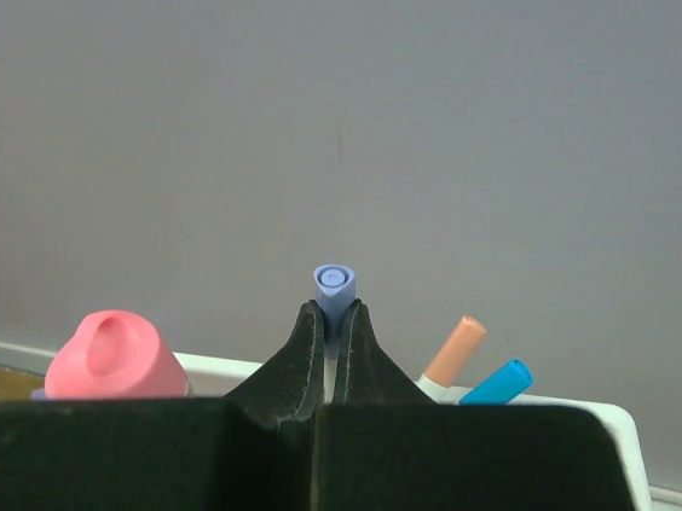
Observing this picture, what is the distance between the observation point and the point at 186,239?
0.367 metres

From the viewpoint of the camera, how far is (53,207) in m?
0.390

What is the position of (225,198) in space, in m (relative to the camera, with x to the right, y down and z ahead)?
(-0.077, -0.038, 0.322)

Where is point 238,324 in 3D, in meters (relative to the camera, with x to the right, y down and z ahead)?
(-0.092, 0.062, 0.433)

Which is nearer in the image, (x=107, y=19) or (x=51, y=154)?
(x=107, y=19)

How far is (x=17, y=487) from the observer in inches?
1.23

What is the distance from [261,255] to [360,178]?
11.3 centimetres

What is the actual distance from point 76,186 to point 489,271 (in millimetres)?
306

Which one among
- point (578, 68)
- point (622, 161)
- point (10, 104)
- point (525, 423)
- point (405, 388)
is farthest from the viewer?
point (10, 104)

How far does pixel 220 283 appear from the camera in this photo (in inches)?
15.51

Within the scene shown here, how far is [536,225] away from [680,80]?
96 millimetres

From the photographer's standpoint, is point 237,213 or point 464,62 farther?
point 237,213

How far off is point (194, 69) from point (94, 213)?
17.9 centimetres

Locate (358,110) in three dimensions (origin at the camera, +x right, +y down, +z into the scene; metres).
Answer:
(0.009, -0.075, 0.246)

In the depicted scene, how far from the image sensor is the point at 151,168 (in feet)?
1.061

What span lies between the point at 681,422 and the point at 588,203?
223 millimetres

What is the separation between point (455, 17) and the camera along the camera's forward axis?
0.201 m

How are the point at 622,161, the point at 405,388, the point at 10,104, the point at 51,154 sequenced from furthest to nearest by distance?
1. the point at 51,154
2. the point at 10,104
3. the point at 622,161
4. the point at 405,388

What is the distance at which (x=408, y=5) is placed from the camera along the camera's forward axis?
20.4cm

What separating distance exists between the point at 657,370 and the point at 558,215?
0.153m

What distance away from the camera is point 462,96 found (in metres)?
0.224

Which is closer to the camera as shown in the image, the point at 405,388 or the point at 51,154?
the point at 405,388

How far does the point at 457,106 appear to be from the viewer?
22.8 centimetres
